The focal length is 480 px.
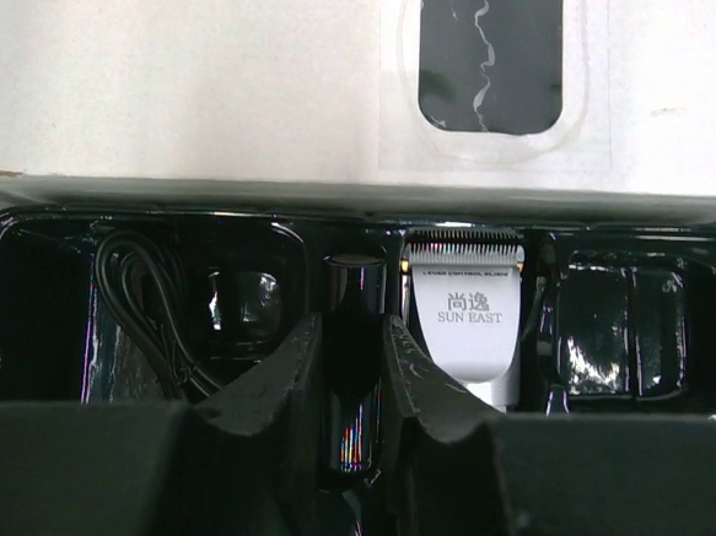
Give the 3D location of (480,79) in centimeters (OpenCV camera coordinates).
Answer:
(3.8, -5.9, 14.8)

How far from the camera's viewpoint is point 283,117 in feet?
0.480

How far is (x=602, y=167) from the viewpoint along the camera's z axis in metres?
0.147

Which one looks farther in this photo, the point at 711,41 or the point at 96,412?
the point at 711,41

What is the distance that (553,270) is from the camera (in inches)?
6.34

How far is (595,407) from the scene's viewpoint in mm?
158

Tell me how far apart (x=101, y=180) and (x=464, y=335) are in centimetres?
12.6

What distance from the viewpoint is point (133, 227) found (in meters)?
0.162

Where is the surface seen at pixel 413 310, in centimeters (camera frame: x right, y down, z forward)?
(1.9, 1.5, 16.4)

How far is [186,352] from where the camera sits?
0.511 ft

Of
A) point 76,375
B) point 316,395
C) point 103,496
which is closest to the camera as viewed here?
point 103,496

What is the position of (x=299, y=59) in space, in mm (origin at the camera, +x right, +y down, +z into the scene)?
(-18, -65, 147)

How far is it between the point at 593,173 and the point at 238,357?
142mm

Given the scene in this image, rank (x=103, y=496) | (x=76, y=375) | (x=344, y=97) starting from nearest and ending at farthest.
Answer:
1. (x=103, y=496)
2. (x=344, y=97)
3. (x=76, y=375)

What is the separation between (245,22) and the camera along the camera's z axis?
0.485 feet

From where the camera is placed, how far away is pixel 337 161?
0.146 m

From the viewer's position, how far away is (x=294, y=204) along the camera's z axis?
0.519 ft

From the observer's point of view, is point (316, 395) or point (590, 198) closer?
point (316, 395)

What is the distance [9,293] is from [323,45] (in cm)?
13.0

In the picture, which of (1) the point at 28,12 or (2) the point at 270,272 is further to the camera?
(2) the point at 270,272

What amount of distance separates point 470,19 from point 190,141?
9.5 centimetres

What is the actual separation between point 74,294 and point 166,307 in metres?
0.059

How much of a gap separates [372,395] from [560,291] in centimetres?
7.5
